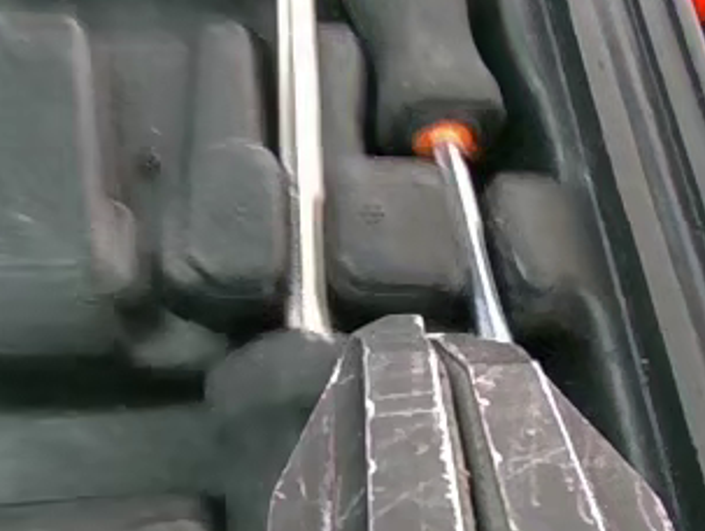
| the spot at pixel 198,182 depth (from camera) | 12 cm |
| distant one of the spot at pixel 164,71, the spot at pixel 659,399 | the spot at pixel 164,71 |
| the spot at pixel 666,52 vs the spot at pixel 489,469 farther | the spot at pixel 666,52 |
| range to the spot at pixel 322,394 | 9 cm |
| point-to-point distance the spot at pixel 489,469–the spot at pixel 168,87 | 9 cm |
| the spot at pixel 168,87 observed depth | 14 cm |
